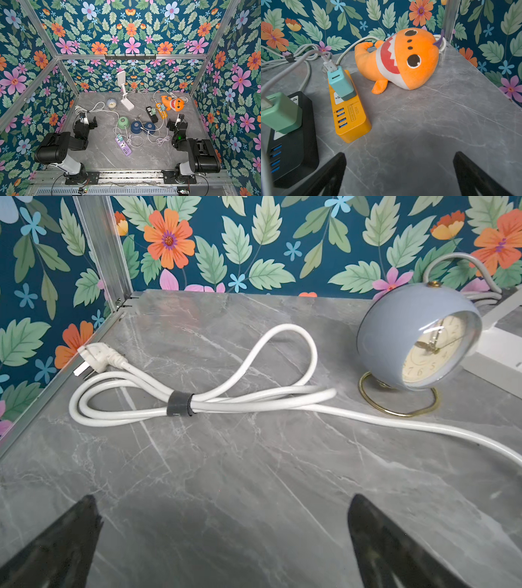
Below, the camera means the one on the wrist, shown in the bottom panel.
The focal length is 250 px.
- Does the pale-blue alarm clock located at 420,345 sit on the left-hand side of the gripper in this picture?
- nope
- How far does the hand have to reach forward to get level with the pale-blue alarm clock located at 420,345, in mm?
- 126 mm
